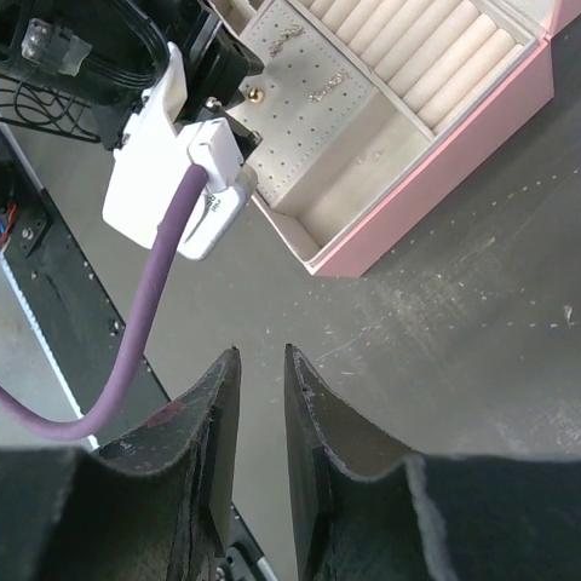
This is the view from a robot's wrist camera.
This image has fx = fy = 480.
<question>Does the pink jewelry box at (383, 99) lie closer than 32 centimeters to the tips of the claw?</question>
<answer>Yes.</answer>
